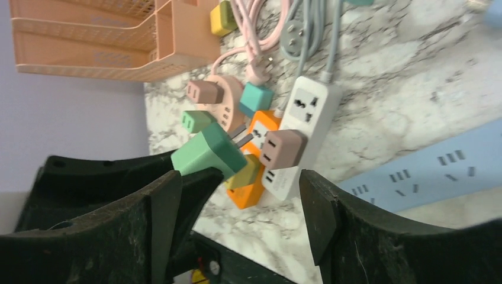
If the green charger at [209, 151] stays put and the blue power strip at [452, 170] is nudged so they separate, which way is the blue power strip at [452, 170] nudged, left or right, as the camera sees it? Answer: right
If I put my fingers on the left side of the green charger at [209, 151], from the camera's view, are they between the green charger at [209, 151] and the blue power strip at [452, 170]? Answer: no
